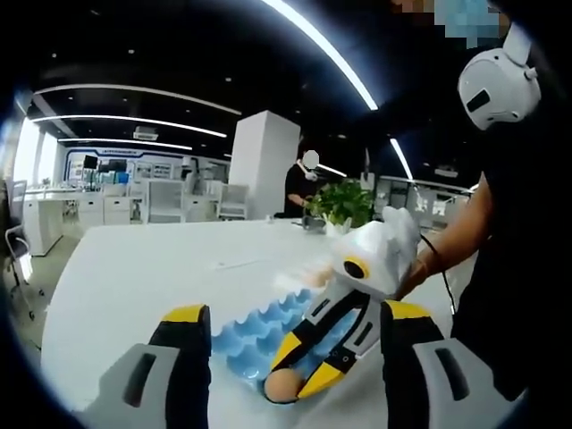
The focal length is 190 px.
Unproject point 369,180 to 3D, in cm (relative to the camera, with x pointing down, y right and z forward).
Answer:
(-51.7, 107.2, 245.5)

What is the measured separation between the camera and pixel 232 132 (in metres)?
5.01

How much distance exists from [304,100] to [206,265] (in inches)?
143.01

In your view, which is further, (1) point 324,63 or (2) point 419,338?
(1) point 324,63

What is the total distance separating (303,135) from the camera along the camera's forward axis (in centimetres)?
427.6

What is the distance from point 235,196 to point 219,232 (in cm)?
241.1

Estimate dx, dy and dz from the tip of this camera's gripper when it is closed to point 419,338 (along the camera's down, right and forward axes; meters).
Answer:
(0.008, 0.064, -0.063)

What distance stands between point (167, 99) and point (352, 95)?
3.85m

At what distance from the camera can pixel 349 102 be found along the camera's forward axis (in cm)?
298.7

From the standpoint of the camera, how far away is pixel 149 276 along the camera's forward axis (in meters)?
0.34

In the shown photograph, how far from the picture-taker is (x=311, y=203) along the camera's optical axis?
1.07m

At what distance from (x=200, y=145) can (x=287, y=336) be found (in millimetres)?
7272

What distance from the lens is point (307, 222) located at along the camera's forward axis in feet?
3.93

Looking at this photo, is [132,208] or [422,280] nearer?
[422,280]

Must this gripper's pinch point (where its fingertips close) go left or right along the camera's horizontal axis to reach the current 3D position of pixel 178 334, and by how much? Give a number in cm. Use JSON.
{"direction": "left", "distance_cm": 4.7}

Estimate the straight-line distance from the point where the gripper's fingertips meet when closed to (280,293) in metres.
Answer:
0.30

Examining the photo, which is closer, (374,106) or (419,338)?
(419,338)

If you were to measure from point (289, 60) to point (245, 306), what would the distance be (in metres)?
2.97

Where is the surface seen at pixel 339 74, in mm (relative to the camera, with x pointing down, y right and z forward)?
(-2195, 718, 2250)

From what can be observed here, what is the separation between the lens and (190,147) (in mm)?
6028

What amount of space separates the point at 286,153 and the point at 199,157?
453.3 centimetres

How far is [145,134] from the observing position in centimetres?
440.5

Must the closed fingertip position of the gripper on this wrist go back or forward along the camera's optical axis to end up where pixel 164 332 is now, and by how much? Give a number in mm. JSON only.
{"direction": "back", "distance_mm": 67}

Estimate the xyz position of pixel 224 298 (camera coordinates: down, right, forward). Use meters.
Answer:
(0.166, -0.137, 0.342)

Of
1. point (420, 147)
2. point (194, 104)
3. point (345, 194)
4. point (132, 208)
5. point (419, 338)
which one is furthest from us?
point (420, 147)

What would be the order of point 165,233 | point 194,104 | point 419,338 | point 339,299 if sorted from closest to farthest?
point 419,338, point 339,299, point 165,233, point 194,104

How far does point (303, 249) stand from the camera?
0.77 metres
